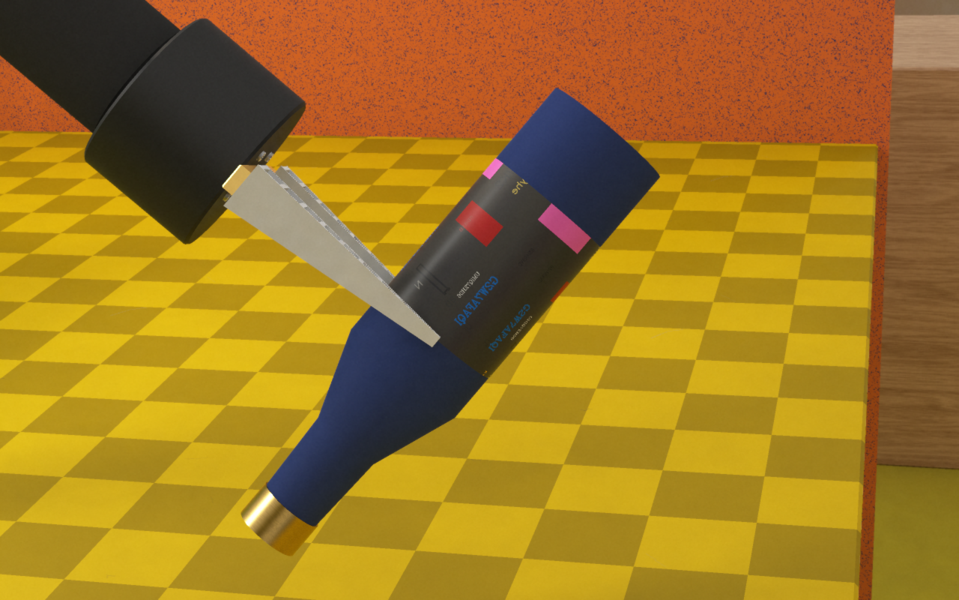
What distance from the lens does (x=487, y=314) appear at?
2.333 ft

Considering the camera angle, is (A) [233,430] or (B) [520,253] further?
(A) [233,430]

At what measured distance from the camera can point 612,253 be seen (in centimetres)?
127.4

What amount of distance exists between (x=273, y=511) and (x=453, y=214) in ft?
0.49

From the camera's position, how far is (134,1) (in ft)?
2.34

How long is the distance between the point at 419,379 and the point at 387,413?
2.1 centimetres

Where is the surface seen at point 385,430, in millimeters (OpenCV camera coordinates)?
(-40, 56, 722)

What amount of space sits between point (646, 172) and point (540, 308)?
2.90 inches

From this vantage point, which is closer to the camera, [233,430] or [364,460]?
[364,460]

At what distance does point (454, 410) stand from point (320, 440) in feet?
0.20

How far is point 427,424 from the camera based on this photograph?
28.57 inches

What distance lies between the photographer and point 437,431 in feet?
3.19

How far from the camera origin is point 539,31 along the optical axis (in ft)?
5.19

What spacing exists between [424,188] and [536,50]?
21.0 centimetres

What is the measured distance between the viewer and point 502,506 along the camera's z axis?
2.885 ft

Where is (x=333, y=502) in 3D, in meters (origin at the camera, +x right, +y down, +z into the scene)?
(-0.064, 0.089, 0.737)

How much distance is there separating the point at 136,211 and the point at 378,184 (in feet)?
0.69

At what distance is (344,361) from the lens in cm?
72.9

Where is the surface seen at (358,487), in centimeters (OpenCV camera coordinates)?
(-6.5, 10.1, 90.8)

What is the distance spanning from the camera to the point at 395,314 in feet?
2.29
